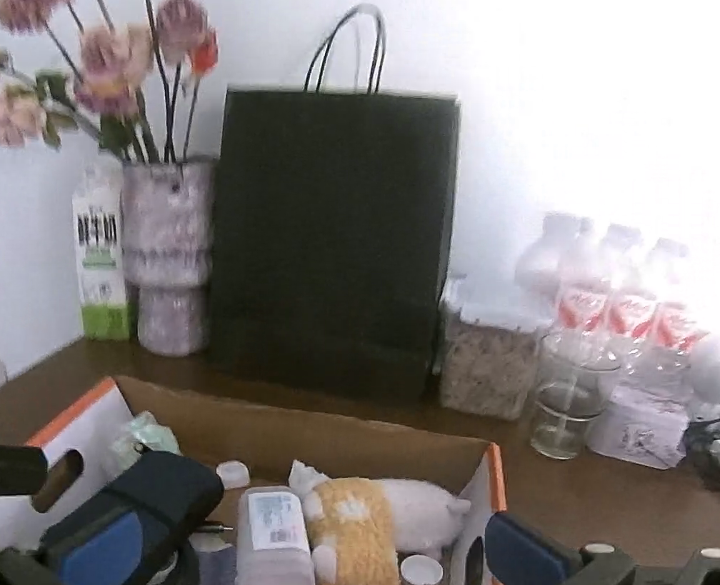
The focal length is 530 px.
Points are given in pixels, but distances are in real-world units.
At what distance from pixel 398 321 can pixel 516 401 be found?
154mm

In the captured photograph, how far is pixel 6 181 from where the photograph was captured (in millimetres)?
769

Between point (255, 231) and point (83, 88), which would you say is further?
point (255, 231)

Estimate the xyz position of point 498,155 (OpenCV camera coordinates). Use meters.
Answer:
(0.160, -0.162, 0.587)

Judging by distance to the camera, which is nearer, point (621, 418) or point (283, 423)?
point (283, 423)

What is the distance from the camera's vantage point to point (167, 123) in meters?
0.533

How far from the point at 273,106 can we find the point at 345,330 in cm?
25.1

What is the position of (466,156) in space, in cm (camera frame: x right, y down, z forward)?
(12.3, -16.1, 59.7)

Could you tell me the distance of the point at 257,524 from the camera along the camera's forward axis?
0.282m

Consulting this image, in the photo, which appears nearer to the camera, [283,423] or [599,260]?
[283,423]

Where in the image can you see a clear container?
[275, 548]

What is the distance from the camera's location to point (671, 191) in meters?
0.541

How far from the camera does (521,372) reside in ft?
1.759

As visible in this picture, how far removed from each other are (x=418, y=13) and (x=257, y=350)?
439 mm

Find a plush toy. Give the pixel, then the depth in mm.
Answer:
(371, 531), 307 mm

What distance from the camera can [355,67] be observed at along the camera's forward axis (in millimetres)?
597

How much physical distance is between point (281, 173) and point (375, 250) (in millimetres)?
128

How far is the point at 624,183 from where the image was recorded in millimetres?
554

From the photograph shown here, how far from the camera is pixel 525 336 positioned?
52.4 centimetres
